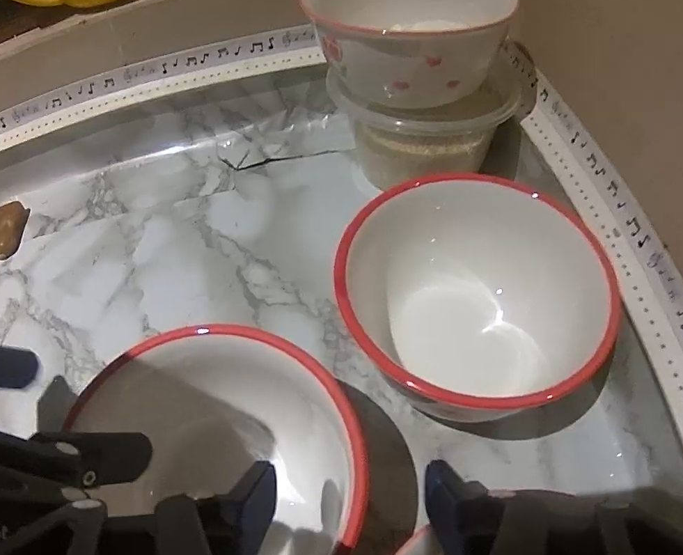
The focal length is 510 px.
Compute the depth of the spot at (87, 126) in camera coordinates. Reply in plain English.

The spot at (87, 126) is at a depth of 34.0 cm.

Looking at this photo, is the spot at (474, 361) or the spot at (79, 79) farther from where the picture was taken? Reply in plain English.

Given the spot at (474, 361) and the spot at (79, 79), the farther one from the lens is the spot at (79, 79).

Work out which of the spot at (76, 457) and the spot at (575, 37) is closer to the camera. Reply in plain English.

The spot at (76, 457) and the spot at (575, 37) differ in depth, and the closer of them is the spot at (76, 457).

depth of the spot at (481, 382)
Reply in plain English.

From where the picture was taken, the spot at (481, 382) is about 24.6 cm away.

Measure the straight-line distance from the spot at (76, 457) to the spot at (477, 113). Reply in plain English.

The real-world distance between the spot at (76, 457) and the spot at (477, 113) is approximately 24.5 cm.

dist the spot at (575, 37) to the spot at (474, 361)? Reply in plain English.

The segment joining the spot at (575, 37) and the spot at (474, 361) has a length of 18.3 cm.

